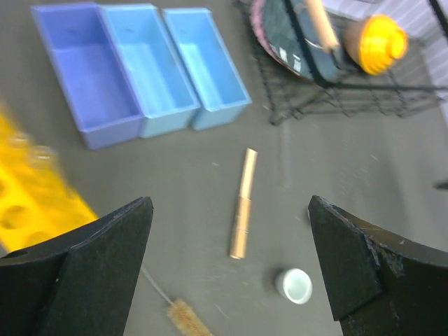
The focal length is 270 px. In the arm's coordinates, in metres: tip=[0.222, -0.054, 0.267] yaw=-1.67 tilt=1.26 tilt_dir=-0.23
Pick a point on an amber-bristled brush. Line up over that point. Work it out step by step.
Amber-bristled brush: pixel (180, 313)
Where the gripper would land: (161, 244)
Error right in the picture ~ 0.029 m
Error up in the picture ~ -0.083 m
Picture right, in the arm's axes = (cos(yaw), sin(yaw)) = (cos(-1.67), sin(-1.67)) = (-0.099, -0.995)
Picture up, in the arm's axes = (-sin(yaw), cos(yaw)) = (0.995, -0.099)
Move = error right * picture right + error up * picture up = 0.029 * (-0.099, -0.995) + (-0.083) * (0.995, -0.099) = (-0.085, -0.021) m
Goal = tip + move = (0.222, -0.054) + (-0.085, -0.021) = (0.137, -0.075) m
Distance to move = sqrt((-0.085)**2 + (-0.021)**2) = 0.088 m
Lined up before the move (within 0.02 m)? 0.088 >= 0.02, so no
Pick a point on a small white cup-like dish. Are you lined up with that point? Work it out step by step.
Small white cup-like dish: pixel (292, 283)
Where the gripper would land: (161, 244)
Error right in the picture ~ 0.192 m
Error up in the picture ~ -0.051 m
Picture right, in the arm's axes = (cos(yaw), sin(yaw)) = (cos(-1.67), sin(-1.67)) = (-0.099, -0.995)
Picture up, in the arm's axes = (-sin(yaw), cos(yaw)) = (0.995, -0.099)
Move = error right * picture right + error up * picture up = 0.192 * (-0.099, -0.995) + (-0.051) * (0.995, -0.099) = (-0.070, -0.186) m
Goal = tip + move = (0.222, -0.054) + (-0.070, -0.186) = (0.152, -0.240) m
Distance to move = sqrt((-0.070)**2 + (-0.186)**2) = 0.199 m
Lined up (within 0.02 m)? 0.199 >= 0.02, so no
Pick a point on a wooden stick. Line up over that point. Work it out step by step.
Wooden stick: pixel (243, 211)
Where the gripper would land: (161, 244)
Error right in the picture ~ 0.116 m
Error up in the picture ~ 0.051 m
Picture right, in the arm's axes = (cos(yaw), sin(yaw)) = (cos(-1.67), sin(-1.67)) = (-0.099, -0.995)
Picture up, in the arm's axes = (-sin(yaw), cos(yaw)) = (0.995, -0.099)
Move = error right * picture right + error up * picture up = 0.116 * (-0.099, -0.995) + 0.051 * (0.995, -0.099) = (0.039, -0.120) m
Goal = tip + move = (0.222, -0.054) + (0.039, -0.120) = (0.261, -0.174) m
Distance to move = sqrt(0.039**2 + (-0.120)**2) = 0.126 m
Lined up before the move (within 0.02 m)? 0.126 >= 0.02, so no
